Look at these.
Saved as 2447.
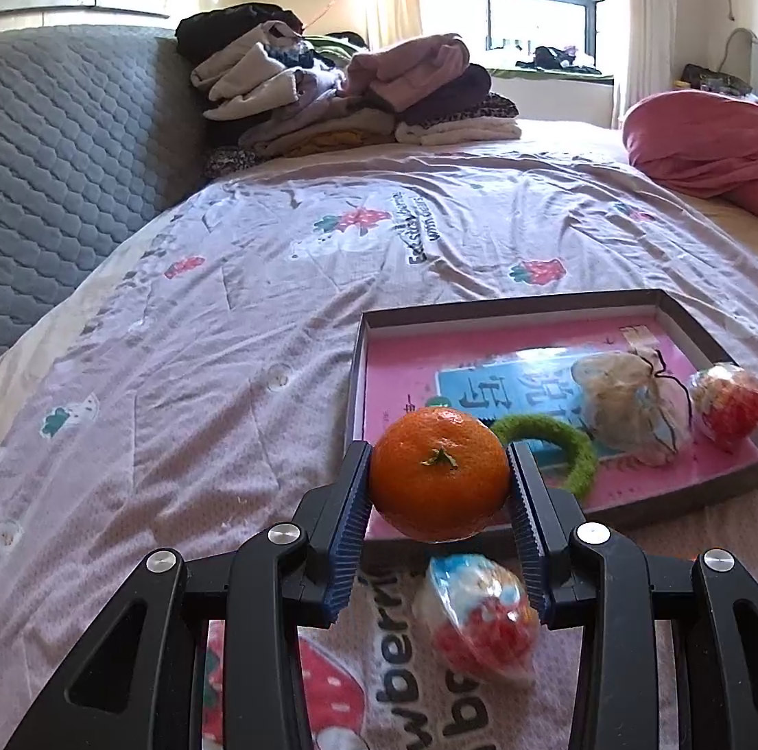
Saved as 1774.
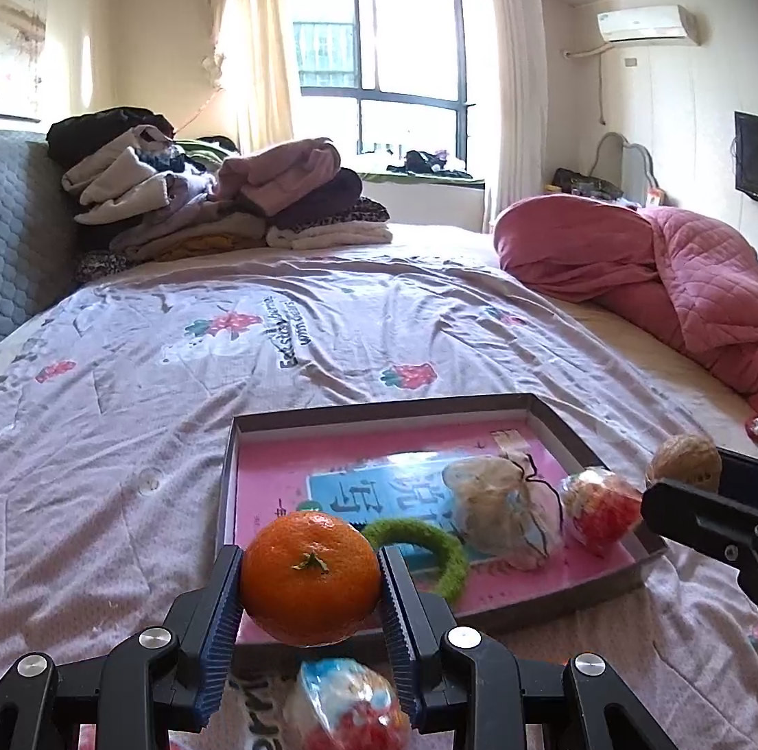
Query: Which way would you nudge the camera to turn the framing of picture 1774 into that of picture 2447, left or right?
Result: Left
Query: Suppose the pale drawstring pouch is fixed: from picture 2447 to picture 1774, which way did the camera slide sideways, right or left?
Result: Right
